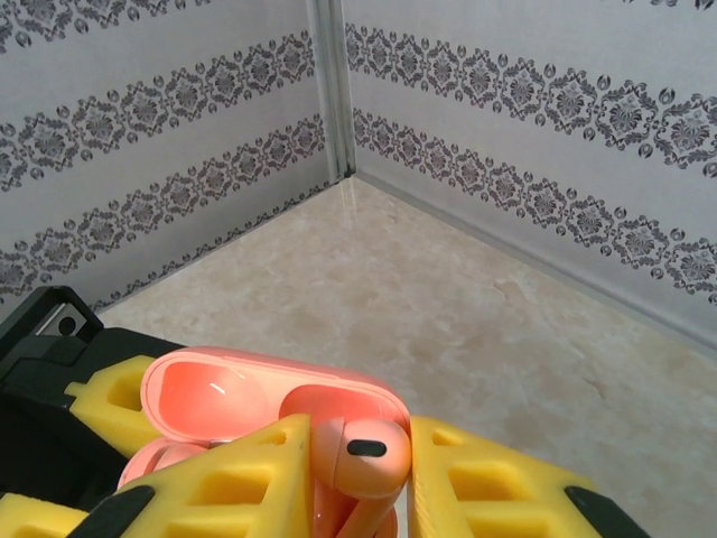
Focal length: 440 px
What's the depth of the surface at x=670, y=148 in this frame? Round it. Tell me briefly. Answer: 0.43 meters, roughly.
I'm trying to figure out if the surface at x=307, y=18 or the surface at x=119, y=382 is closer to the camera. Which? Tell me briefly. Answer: The nearer one is the surface at x=119, y=382.
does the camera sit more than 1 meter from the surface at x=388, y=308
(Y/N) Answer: N
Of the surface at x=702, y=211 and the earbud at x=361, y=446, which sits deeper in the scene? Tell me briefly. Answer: It would be the surface at x=702, y=211.
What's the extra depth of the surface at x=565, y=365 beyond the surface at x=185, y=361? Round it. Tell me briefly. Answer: Around 0.38 meters deeper.
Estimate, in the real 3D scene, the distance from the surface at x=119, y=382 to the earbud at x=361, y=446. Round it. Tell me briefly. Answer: I'd say 0.07 meters.
